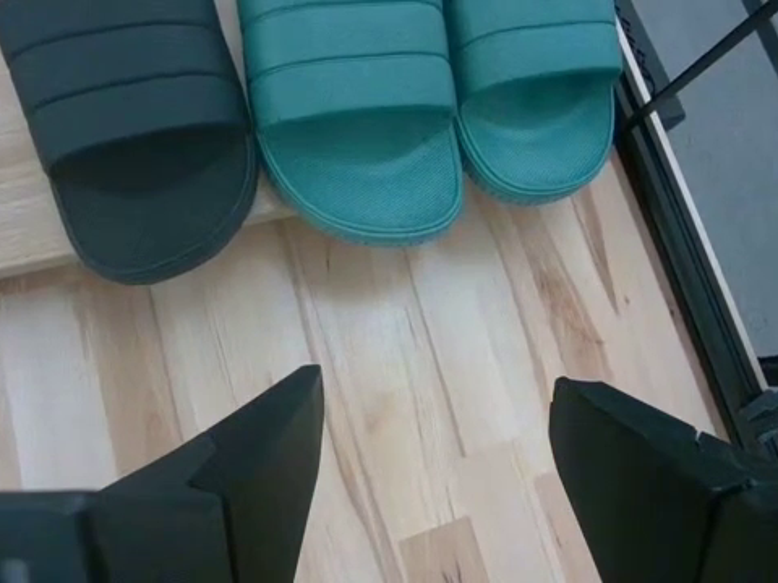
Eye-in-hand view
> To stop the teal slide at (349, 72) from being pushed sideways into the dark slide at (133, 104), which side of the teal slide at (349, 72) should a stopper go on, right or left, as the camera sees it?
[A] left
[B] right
A
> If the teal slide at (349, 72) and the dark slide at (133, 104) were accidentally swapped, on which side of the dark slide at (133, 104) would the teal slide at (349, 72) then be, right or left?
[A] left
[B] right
A
